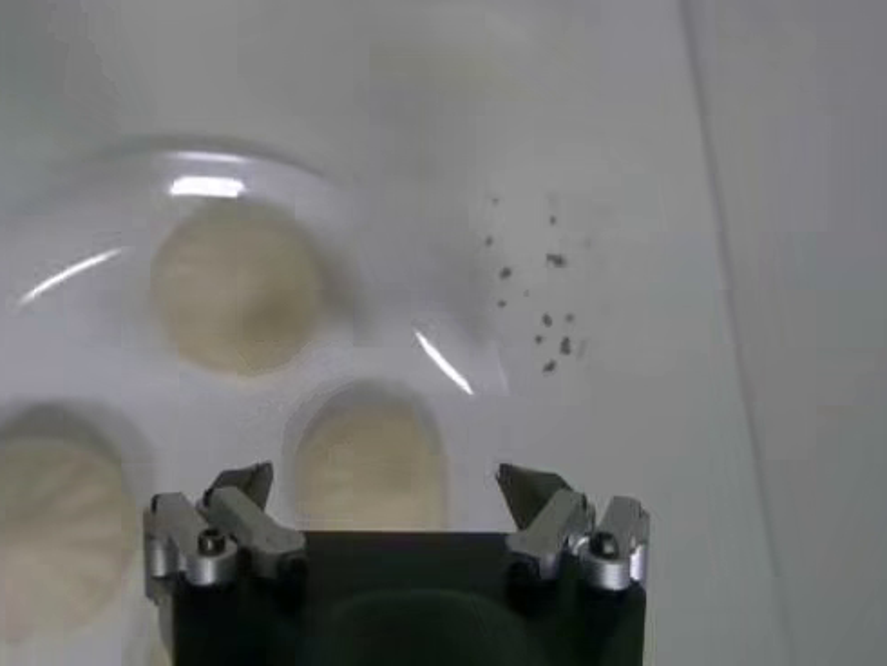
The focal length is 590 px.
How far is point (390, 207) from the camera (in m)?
0.321
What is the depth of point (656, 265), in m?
0.379
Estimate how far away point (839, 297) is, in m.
0.383
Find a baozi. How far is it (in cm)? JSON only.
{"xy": [371, 462], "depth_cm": 30.2}
